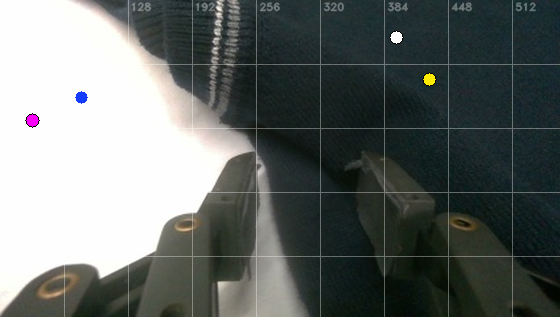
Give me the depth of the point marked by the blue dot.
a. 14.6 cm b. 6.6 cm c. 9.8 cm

a

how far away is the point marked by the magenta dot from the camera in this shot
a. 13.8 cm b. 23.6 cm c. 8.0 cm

a

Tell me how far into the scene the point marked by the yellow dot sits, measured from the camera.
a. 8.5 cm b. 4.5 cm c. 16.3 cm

c

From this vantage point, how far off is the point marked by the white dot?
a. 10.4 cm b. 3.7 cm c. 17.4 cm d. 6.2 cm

c

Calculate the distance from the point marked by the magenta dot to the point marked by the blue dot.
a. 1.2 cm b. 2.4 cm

b

